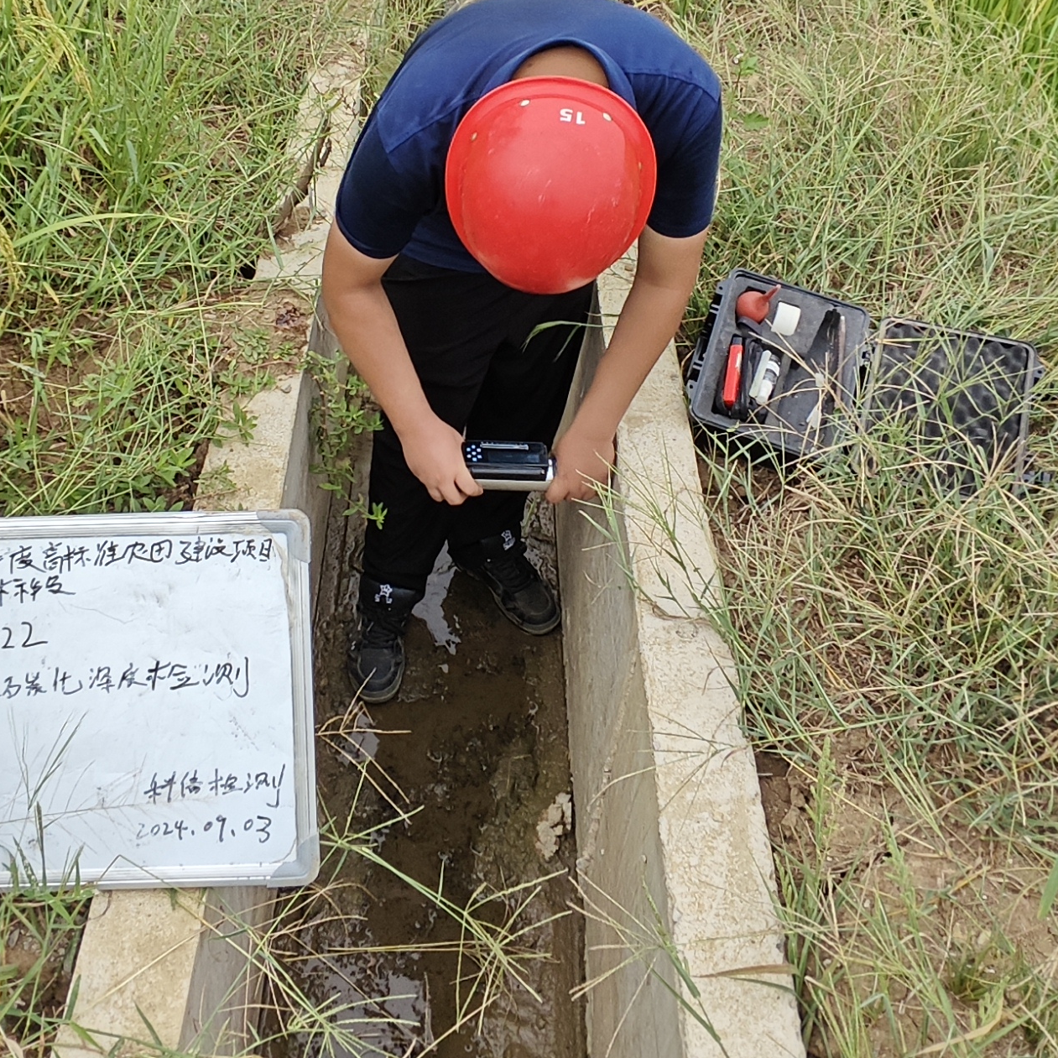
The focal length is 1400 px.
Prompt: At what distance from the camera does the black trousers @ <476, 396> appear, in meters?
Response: 2.070 m

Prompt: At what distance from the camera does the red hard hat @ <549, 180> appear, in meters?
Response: 1.408 m

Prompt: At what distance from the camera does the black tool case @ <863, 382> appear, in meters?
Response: 1.957 m

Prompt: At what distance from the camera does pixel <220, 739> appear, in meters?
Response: 1.506 m

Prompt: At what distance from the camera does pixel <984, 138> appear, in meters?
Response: 2.344 m

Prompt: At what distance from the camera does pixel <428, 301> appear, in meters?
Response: 1.861 m

